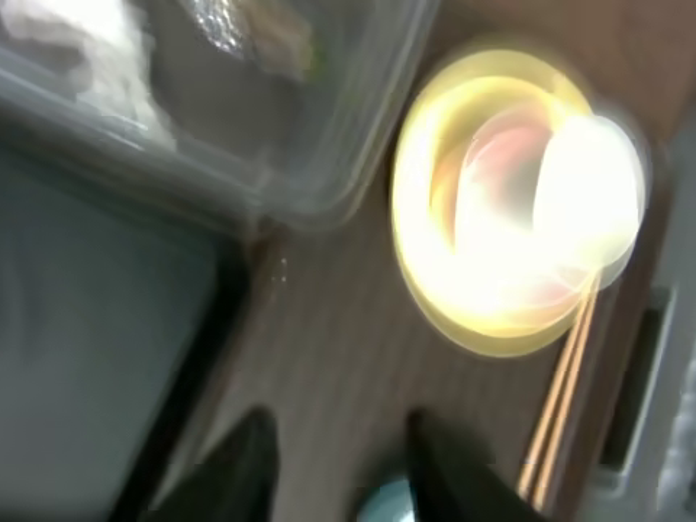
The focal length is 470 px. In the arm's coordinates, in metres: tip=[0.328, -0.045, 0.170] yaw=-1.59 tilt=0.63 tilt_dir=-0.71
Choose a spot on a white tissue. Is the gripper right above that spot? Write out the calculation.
White tissue: pixel (116, 50)
Spot straight below the gripper: (198, 327)
Gap right in the picture ≈ -0.043 m
Gap up in the picture ≈ 0.139 m
Picture right, in the arm's axes = (cos(yaw), sin(yaw)) = (cos(-1.59), sin(-1.59)) = (-0.019, -1.000)
Picture up, in the arm's axes = (-sin(yaw), cos(yaw)) = (1.000, -0.019)
Move = gap right · picture right + gap up · picture up = -0.043 · (-0.019, -1.000) + 0.139 · (1.000, -0.019) = (0.140, 0.040) m
Target = tip + move = (0.328, -0.045) + (0.140, 0.040) = (0.468, -0.005) m
Distance to move = √(0.140² + 0.040²) = 0.146 m
Lined up (within 0.02 m)? 0.146 ≥ 0.02, so no
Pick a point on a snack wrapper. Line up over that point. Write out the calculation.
Snack wrapper: pixel (250, 21)
Spot straight below the gripper: (198, 327)
Gap right in the picture ≈ 0.022 m
Gap up in the picture ≈ 0.164 m
Picture right, in the arm's axes = (cos(yaw), sin(yaw)) = (cos(-1.59), sin(-1.59)) = (-0.019, -1.000)
Picture up, in the arm's axes = (-sin(yaw), cos(yaw)) = (1.000, -0.019)
Move = gap right · picture right + gap up · picture up = 0.022 · (-0.019, -1.000) + 0.164 · (1.000, -0.019) = (0.164, -0.025) m
Target = tip + move = (0.328, -0.045) + (0.164, -0.025) = (0.492, -0.070) m
Distance to move = √(0.164² + (-0.025)²) = 0.166 m
Lined up before the move (within 0.02 m)? 0.166 ≥ 0.02, so no
